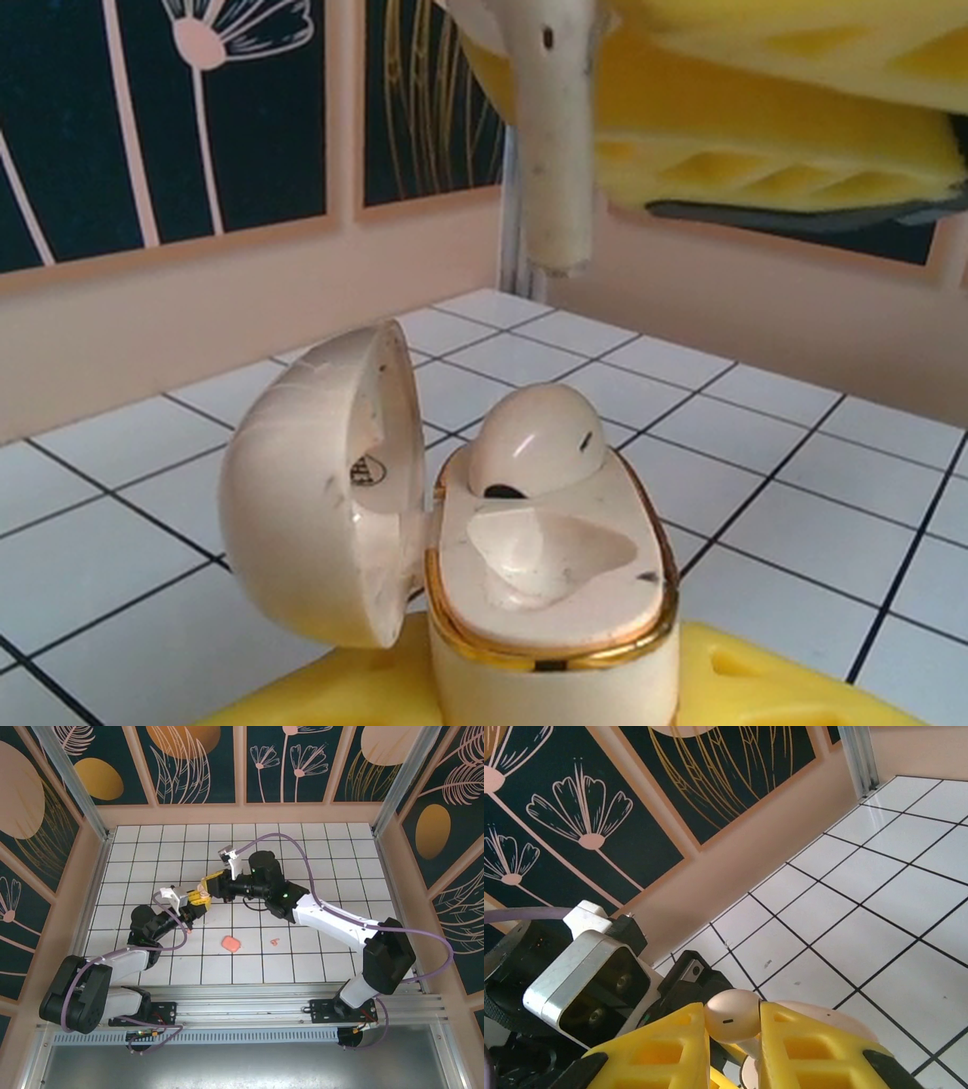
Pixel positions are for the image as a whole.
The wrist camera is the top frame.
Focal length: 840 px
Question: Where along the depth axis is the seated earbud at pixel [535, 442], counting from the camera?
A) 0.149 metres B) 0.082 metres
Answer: B

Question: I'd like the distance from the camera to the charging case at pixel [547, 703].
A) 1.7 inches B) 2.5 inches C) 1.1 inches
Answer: B

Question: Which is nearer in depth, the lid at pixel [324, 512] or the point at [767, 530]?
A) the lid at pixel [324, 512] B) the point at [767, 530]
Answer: A

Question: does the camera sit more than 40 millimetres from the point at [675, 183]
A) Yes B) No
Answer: A

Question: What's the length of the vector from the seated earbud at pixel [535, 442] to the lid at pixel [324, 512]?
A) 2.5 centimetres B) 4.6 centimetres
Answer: A

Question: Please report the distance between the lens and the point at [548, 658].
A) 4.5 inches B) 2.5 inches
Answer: B

